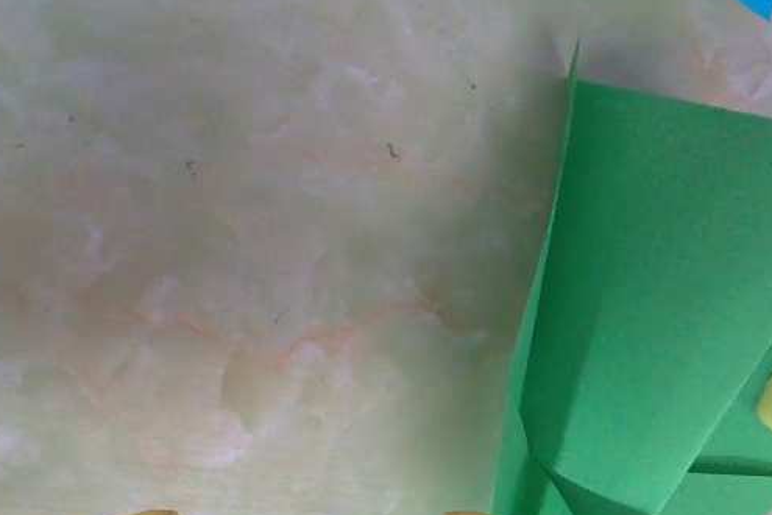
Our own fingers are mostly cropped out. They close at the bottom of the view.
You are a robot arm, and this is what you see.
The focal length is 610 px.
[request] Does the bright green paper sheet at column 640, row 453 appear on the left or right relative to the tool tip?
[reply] right
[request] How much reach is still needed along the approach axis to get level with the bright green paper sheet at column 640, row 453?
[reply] 2.0 inches
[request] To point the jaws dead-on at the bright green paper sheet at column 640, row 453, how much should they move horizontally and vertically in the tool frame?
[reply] 3.3 inches right, then 1.3 inches down
